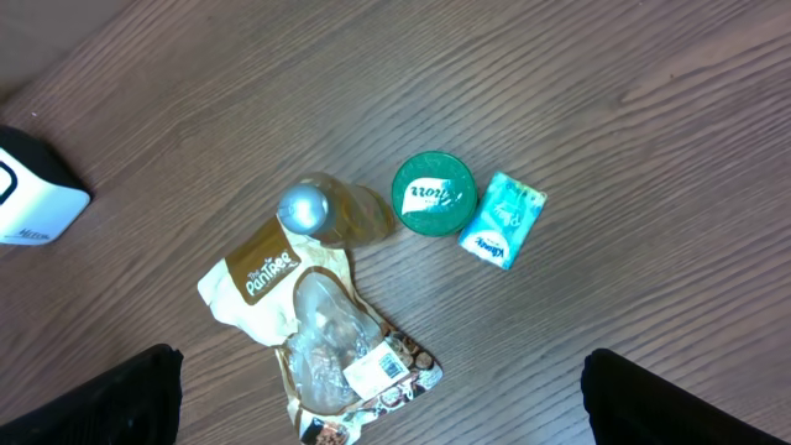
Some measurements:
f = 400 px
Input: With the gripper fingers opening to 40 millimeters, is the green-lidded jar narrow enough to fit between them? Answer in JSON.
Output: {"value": false}
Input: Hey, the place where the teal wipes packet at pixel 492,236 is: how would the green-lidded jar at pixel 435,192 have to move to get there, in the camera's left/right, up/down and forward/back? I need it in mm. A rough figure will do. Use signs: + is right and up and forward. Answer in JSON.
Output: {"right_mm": 56, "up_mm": -35, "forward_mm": 53}
